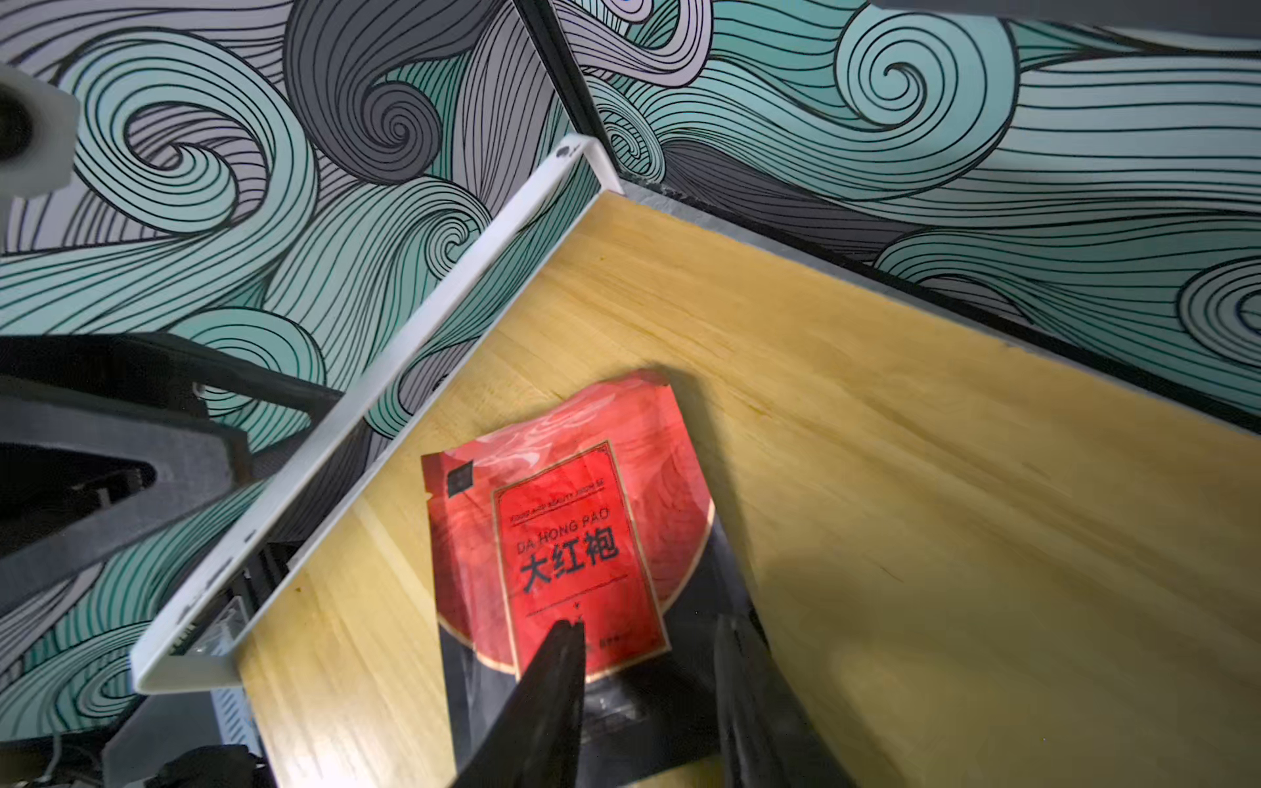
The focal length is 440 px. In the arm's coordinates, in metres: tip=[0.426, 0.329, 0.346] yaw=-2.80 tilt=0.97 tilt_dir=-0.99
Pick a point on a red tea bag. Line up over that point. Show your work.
Red tea bag: pixel (566, 520)
Going straight down, the gripper lands at: (648, 641)
Error right in the picture ≈ -0.022 m
Error up in the picture ≈ 0.025 m
Picture right, in the arm's axes = (cos(yaw), sin(yaw)) = (cos(-2.80), sin(-2.80)) = (-0.942, -0.335)
Picture up, in the arm's axes = (-sin(yaw), cos(yaw)) = (0.335, -0.942)
Move = error right × picture right + error up × picture up = -0.022 × (-0.942, -0.335) + 0.025 × (0.335, -0.942) = (0.029, -0.016) m
Goal = tip + move = (0.426, 0.329) + (0.029, -0.016) = (0.455, 0.313) m
Length of the move = √(0.029² + (-0.016)²) = 0.033 m
Lined up before moving (within 0.02 m)? 0.033 ≥ 0.02, so no
